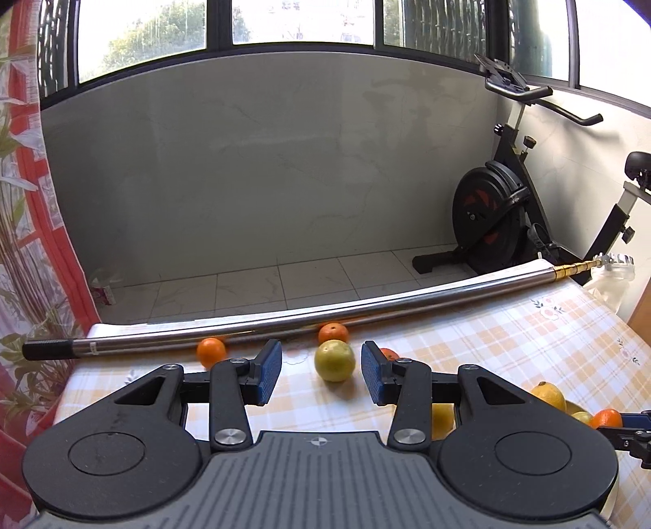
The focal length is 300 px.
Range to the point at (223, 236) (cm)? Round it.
134

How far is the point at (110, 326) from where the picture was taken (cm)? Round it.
41

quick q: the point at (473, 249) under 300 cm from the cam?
Yes

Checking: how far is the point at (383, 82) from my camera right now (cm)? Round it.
112

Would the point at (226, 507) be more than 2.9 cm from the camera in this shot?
Yes

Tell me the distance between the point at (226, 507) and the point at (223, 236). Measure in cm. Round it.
139

